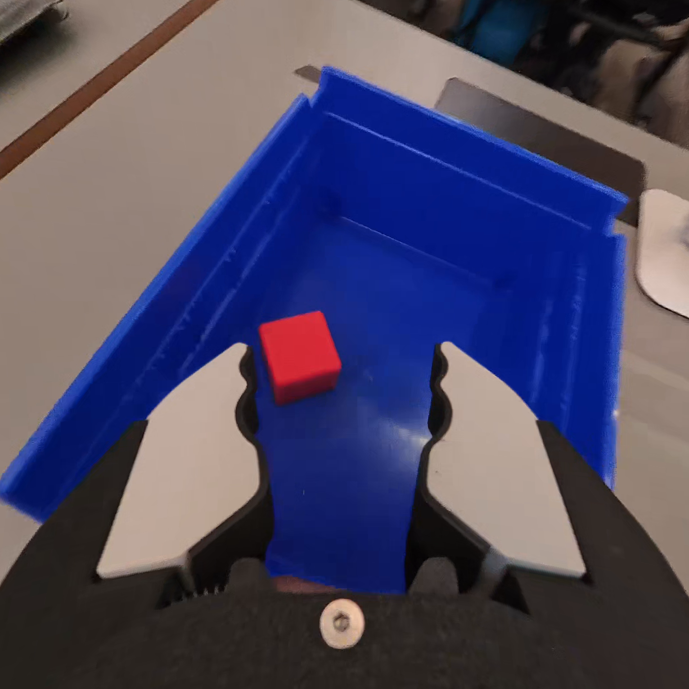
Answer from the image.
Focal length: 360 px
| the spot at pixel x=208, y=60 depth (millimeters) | 393 |
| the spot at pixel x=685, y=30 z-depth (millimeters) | 1268 |
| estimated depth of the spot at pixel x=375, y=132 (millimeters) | 265 |
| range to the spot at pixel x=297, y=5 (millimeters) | 465 |
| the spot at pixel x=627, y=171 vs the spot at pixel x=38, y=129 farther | spot at pixel x=627, y=171 |
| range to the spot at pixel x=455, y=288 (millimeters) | 313 |
